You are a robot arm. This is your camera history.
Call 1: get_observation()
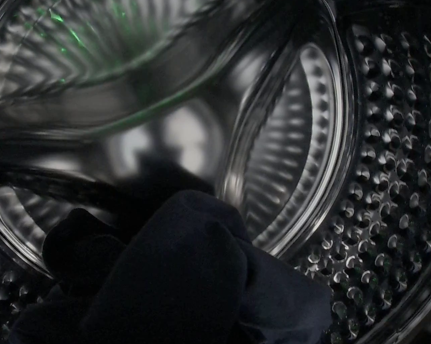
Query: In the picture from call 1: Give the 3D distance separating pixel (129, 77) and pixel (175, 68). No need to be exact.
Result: 3 cm
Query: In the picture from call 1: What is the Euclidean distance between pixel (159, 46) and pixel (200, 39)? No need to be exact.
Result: 3 cm
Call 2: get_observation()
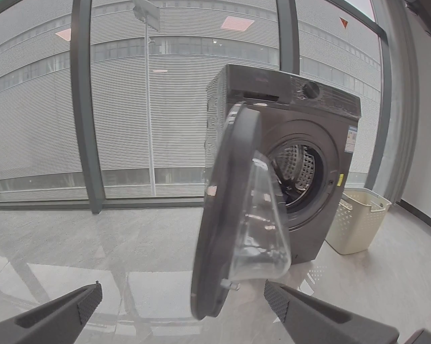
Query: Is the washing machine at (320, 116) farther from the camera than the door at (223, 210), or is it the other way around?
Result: the washing machine
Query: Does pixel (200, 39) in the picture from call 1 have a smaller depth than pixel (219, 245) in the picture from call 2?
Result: yes
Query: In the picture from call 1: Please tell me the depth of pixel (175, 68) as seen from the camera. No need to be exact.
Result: 11 cm
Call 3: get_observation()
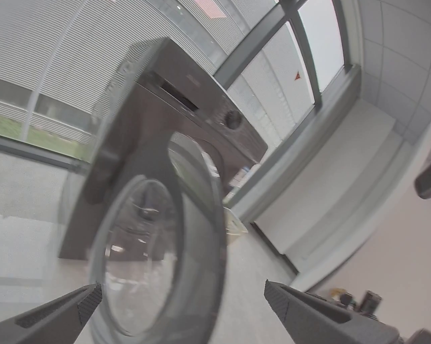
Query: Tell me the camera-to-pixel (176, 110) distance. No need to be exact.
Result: 42 cm
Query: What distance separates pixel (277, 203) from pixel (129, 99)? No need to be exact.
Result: 281 cm
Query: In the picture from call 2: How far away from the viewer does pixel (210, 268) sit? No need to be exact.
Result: 18 cm
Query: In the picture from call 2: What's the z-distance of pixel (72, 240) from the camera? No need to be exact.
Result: 78 cm
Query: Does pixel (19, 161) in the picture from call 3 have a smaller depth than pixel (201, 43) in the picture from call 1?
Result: no
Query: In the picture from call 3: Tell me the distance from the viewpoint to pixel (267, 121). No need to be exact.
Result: 190 cm
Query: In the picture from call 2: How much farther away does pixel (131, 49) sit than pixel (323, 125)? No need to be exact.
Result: 39 cm
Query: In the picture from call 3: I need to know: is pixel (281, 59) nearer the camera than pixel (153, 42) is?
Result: no
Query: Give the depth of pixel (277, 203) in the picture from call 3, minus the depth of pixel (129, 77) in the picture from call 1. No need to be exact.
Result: 269 cm
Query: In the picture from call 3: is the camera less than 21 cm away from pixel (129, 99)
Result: no
